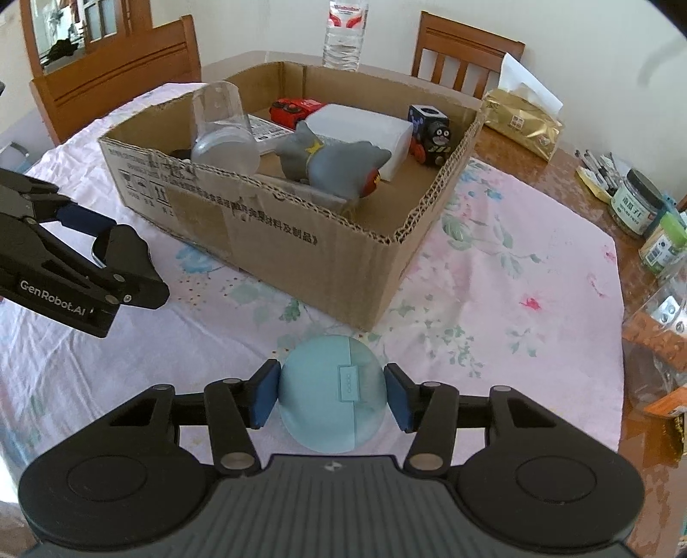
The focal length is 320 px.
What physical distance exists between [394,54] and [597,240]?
113.7 cm

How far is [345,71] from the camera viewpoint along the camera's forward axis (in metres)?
0.294

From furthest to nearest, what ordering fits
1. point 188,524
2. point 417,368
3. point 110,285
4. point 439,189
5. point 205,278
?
point 205,278
point 417,368
point 439,189
point 110,285
point 188,524

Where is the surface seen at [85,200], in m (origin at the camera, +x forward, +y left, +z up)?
(0.250, 0.259, 0.098)

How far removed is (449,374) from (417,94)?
0.899ft

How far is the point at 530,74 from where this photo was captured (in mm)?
301

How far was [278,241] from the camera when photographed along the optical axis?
0.159 metres

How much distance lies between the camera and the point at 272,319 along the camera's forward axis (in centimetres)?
19.2

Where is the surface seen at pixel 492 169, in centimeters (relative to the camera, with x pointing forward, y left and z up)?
(32.1, -18.7, 14.6)

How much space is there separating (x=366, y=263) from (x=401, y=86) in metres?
0.255

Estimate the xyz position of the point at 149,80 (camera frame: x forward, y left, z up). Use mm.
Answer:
(487, 395, 462)

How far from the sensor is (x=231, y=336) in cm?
18.3

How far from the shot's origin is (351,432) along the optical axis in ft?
0.392

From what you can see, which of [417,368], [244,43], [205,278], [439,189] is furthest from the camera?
[244,43]

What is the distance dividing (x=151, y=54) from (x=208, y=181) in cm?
63.4

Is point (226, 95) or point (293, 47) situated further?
point (293, 47)

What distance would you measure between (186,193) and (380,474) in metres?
0.179

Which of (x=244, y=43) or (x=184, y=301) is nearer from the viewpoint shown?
(x=184, y=301)

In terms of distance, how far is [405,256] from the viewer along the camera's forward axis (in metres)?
0.156

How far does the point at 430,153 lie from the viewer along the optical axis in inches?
10.49

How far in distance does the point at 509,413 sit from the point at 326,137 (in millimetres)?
239

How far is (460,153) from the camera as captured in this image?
0.618ft

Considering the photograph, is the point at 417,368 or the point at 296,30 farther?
the point at 296,30
